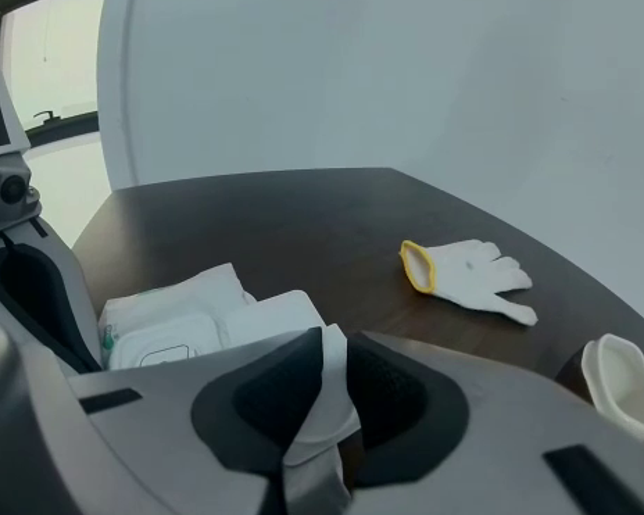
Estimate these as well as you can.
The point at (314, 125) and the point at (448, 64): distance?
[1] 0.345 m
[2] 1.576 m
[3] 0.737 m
3
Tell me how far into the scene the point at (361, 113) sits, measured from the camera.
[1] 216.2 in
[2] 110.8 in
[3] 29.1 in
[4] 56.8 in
3
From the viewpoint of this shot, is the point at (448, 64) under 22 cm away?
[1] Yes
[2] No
2
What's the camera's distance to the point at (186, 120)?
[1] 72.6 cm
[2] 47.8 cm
1
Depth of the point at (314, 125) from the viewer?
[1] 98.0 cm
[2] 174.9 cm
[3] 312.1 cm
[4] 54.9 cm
1
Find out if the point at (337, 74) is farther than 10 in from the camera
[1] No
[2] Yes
2
